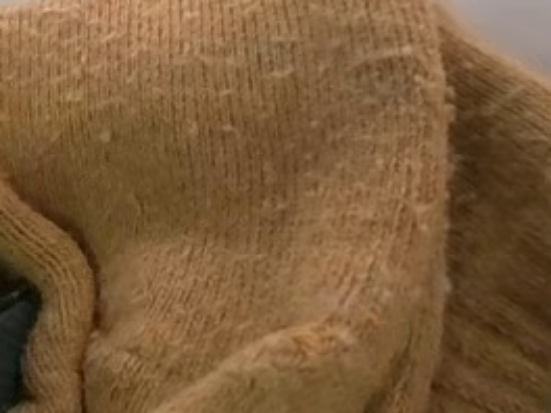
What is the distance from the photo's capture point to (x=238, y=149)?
0.305ft

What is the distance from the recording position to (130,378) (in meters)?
0.085

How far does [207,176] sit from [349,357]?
30 millimetres

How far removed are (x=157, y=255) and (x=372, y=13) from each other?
0.036m

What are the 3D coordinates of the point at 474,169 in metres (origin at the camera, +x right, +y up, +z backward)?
(0.022, 0.004, -0.092)

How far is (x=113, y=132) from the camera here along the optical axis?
0.095 metres

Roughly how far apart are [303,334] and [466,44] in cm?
3.9

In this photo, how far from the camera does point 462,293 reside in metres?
0.090

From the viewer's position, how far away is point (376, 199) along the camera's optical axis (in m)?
0.083

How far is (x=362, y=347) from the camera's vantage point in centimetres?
7.4

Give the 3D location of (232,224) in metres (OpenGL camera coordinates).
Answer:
(-0.005, -0.002, -0.092)

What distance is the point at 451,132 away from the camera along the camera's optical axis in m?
0.094

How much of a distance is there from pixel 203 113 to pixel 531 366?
45 millimetres

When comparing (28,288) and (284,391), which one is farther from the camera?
(28,288)

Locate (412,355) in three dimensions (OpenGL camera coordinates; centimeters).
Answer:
(1.3, -1.4, -7.9)

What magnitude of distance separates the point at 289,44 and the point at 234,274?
2.7 centimetres

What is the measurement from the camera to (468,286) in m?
0.090

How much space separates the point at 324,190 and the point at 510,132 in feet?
0.070

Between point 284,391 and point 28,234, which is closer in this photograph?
point 284,391

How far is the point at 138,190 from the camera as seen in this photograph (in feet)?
0.313

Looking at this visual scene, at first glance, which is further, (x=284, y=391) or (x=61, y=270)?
(x=61, y=270)
